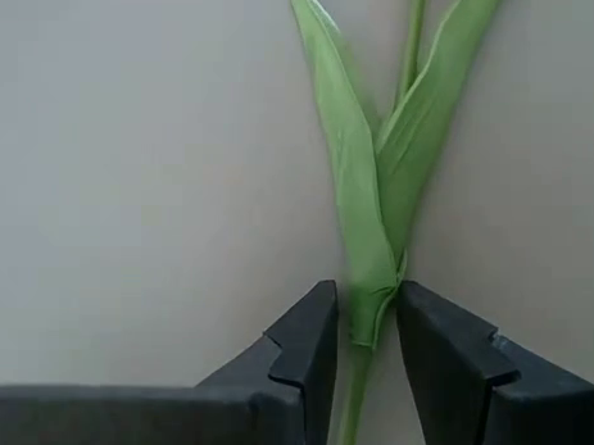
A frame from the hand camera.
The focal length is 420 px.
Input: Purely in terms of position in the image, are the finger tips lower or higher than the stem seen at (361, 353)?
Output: higher
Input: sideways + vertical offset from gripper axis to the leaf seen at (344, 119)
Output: 0.006 m left / 0.047 m up
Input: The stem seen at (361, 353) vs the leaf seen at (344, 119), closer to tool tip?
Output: the stem
